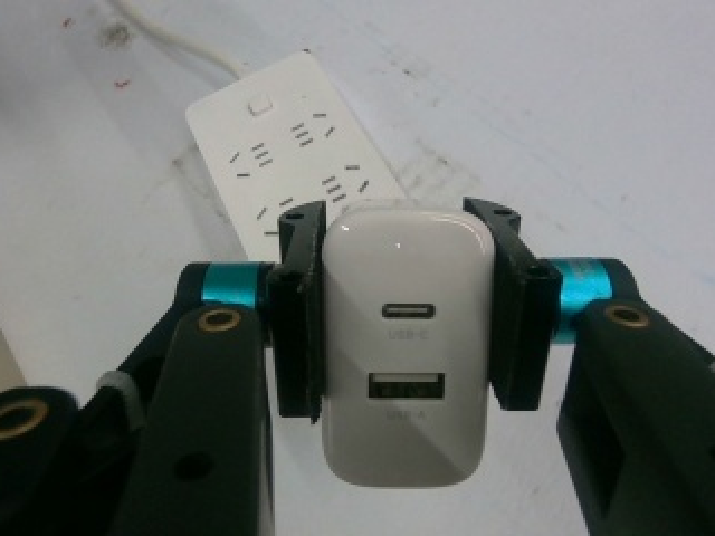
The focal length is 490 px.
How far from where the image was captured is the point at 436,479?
0.341 feet

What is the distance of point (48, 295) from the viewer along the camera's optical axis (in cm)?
28.7

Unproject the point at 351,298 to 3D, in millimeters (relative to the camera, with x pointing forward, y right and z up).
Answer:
(97, -1, -6)

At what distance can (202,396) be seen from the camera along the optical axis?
6.1cm

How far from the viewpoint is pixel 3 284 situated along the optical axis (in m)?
0.295

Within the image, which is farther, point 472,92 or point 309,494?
point 472,92

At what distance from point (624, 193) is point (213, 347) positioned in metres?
0.254

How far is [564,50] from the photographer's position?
0.300 metres

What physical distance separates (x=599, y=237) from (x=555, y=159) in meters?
0.053

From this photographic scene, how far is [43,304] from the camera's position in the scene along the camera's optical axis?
0.285 m

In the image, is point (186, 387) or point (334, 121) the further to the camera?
point (334, 121)

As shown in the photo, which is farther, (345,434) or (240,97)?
(240,97)

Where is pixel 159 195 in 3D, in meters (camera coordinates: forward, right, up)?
(0.306, -0.125, 0.046)

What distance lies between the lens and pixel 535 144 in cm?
27.9

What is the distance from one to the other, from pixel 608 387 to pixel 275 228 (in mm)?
200

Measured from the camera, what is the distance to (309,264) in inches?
3.52

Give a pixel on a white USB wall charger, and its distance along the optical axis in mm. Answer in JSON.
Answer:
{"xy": [407, 358], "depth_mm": 99}

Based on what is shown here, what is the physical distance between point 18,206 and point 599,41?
389 millimetres
